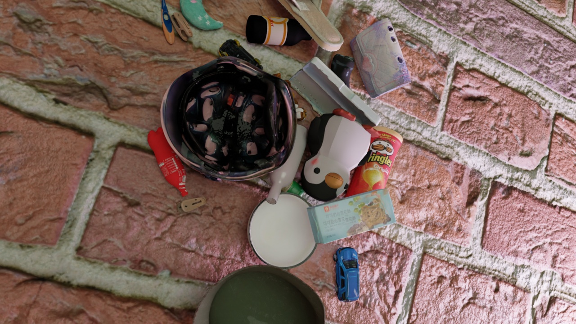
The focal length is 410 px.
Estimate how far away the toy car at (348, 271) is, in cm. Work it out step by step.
Endpoints: (344, 247), (348, 301)
Actual span: about 12.2 cm
Apparent span = sqrt((348 - 344)^2 + (301 - 247)^2) = 54 px
Distance = focal length * actual span / apparent span = 410 * 12.2 / 54 = 92.6 cm
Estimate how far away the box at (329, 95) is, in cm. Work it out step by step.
Endpoints: (308, 61), (376, 125)
Actual span: about 20.5 cm
Apparent span = sqrt((376 - 308)^2 + (125 - 61)^2) = 93 px
Distance = focal length * actual span / apparent span = 410 * 20.5 / 93 = 90.4 cm
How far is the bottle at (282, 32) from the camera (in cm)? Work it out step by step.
Endpoints: (245, 30), (311, 37)
Actual span: about 15.0 cm
Apparent span = sqrt((311 - 245)^2 + (37 - 30)^2) = 66 px
Distance = focal length * actual span / apparent span = 410 * 15.0 / 66 = 93.2 cm
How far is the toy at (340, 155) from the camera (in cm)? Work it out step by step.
Endpoints: (355, 116), (305, 192)
Actual span: about 19.6 cm
Apparent span = sqrt((355 - 305)^2 + (192 - 116)^2) = 91 px
Distance = focal length * actual span / apparent span = 410 * 19.6 / 91 = 88.3 cm
